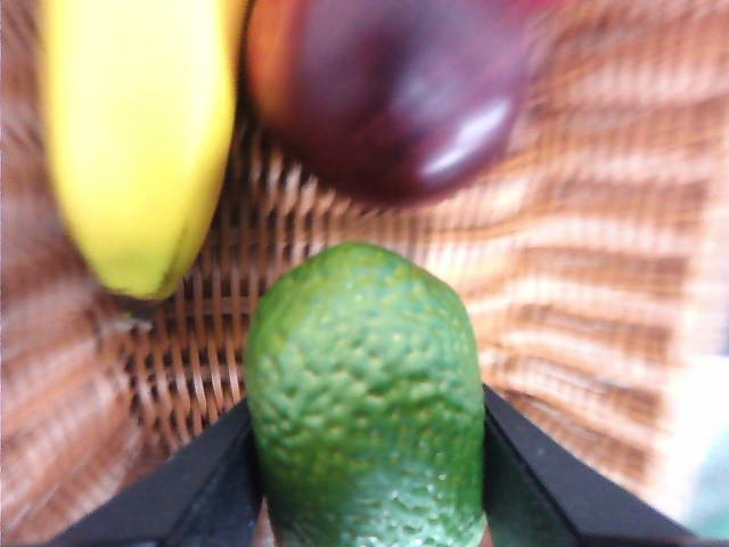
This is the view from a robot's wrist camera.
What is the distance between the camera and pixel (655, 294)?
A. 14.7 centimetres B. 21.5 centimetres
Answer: A. 14.7 centimetres
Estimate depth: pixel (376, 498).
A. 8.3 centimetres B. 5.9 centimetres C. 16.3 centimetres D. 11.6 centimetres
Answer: A. 8.3 centimetres
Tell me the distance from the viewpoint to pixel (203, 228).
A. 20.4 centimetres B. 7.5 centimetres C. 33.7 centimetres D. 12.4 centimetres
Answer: D. 12.4 centimetres
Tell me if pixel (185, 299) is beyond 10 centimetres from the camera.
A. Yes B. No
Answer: A. Yes
